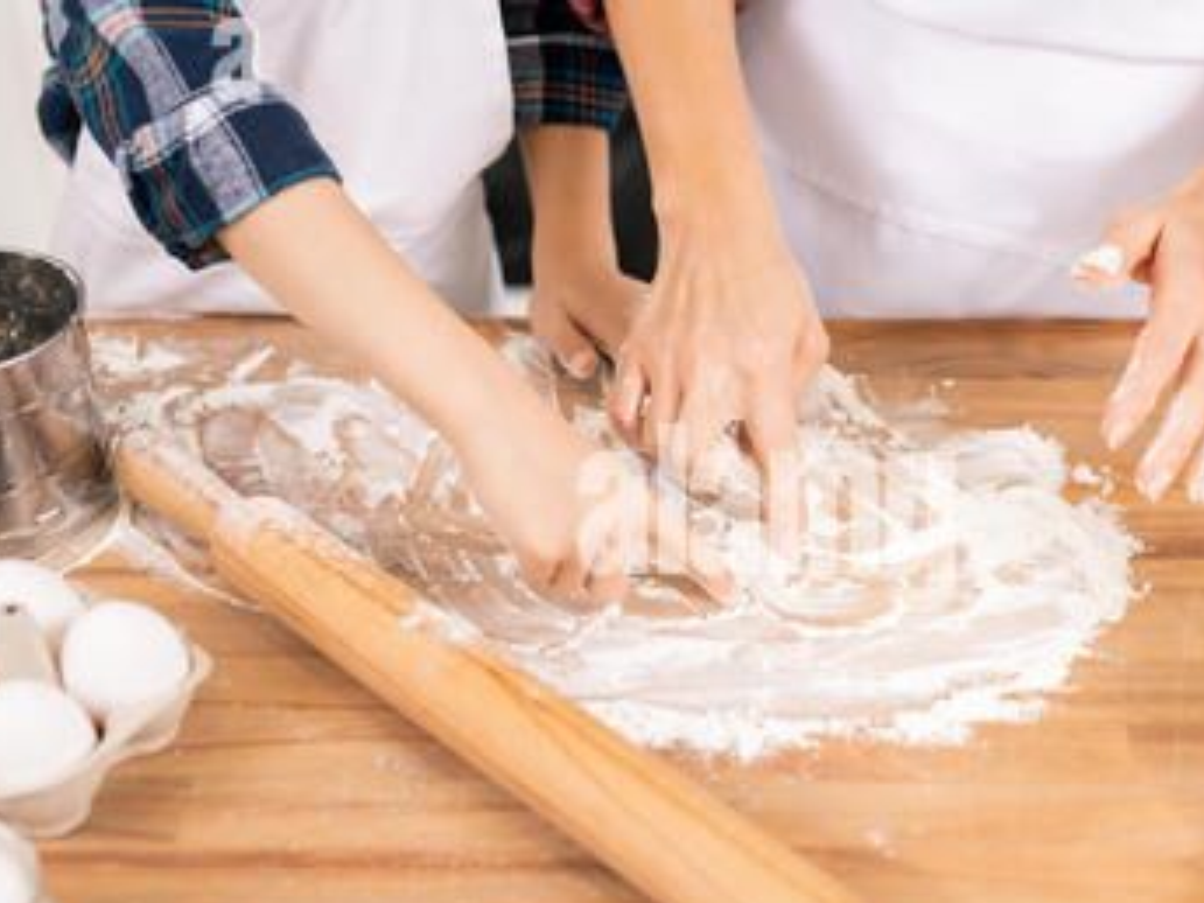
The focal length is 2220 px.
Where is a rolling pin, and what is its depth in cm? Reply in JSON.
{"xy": [565, 764], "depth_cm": 78.7}
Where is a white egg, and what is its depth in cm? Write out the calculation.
Pixel: (120, 656)
Endpoints: (61, 670), (183, 645)
Size in pixels = √((183 − 61)² + (670 − 645)²) = 125 px
Actual size ≈ 4.6 cm
Depth = focal length × actual size / size in pixels = 2220 × 4.6 / 125 = 81.7 cm
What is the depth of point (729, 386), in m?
0.966
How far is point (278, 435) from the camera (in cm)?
102.1
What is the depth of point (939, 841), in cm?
81.7
